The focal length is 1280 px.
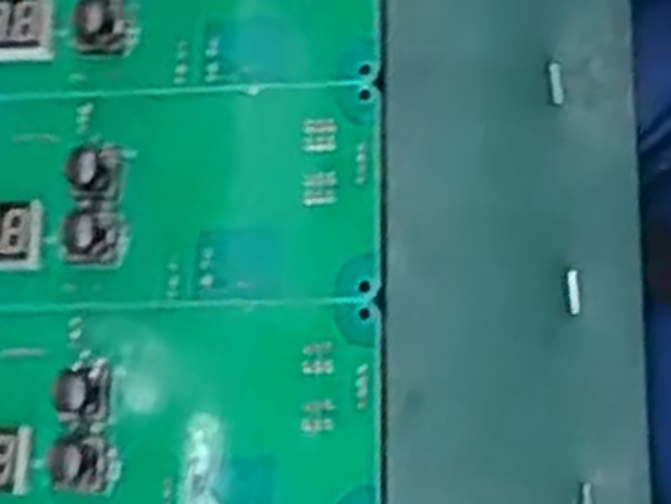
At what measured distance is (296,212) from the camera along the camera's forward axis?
28.8 centimetres

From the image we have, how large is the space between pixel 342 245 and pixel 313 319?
1.8 cm

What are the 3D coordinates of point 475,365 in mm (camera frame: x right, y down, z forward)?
(33, 27, 301)

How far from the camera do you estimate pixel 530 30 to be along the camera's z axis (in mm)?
314

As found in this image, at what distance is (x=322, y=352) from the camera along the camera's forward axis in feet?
0.92

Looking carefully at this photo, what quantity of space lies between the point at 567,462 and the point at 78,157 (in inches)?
5.16

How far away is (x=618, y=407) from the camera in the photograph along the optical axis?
296 millimetres

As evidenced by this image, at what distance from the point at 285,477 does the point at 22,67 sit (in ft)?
0.38

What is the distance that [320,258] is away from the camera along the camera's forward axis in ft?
0.94

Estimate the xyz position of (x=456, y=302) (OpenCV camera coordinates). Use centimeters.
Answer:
(2.9, 1.2, 30.4)

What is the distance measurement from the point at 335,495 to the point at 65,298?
76 mm

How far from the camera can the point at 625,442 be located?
0.29 meters

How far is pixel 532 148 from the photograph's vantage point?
30.8cm

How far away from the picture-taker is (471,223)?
307mm

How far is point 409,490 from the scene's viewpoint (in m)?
0.29

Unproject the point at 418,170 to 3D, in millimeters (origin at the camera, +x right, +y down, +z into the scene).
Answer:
(20, -20, 308)

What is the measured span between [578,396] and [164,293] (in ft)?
0.32

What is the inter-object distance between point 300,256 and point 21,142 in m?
0.07
